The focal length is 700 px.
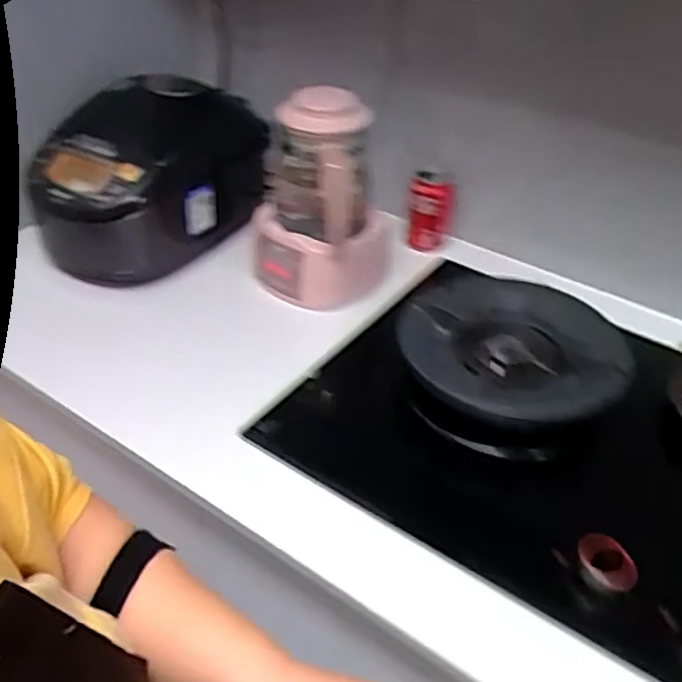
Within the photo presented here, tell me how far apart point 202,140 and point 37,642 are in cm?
88.0

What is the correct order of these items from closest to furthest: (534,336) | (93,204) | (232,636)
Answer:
1. (232,636)
2. (534,336)
3. (93,204)

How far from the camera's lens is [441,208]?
1017 mm

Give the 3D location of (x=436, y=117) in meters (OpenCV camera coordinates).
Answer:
(0.154, -0.359, 1.133)

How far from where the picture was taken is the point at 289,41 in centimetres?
113.1

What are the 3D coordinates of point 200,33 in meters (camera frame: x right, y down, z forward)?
(-0.238, -0.522, 1.195)

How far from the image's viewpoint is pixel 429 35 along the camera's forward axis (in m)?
1.02

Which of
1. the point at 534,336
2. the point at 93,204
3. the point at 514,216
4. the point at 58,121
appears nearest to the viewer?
the point at 534,336

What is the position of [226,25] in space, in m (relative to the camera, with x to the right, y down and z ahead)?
(-0.192, -0.527, 1.176)

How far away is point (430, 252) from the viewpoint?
3.520 ft

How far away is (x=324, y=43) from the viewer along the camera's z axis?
108.3cm

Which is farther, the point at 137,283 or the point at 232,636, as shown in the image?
the point at 137,283

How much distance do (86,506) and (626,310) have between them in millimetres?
756

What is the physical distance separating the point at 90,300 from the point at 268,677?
2.335 feet

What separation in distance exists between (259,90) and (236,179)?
27.3cm

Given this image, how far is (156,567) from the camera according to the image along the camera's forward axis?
0.43 m

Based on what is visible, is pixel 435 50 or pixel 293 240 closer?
pixel 293 240

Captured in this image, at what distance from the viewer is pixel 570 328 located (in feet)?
2.74

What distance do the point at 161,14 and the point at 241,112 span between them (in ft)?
0.99

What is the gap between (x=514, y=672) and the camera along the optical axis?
57.5 centimetres

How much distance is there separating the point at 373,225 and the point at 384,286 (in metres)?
0.12

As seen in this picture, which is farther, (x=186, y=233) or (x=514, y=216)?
(x=514, y=216)

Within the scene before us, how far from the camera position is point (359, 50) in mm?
1080
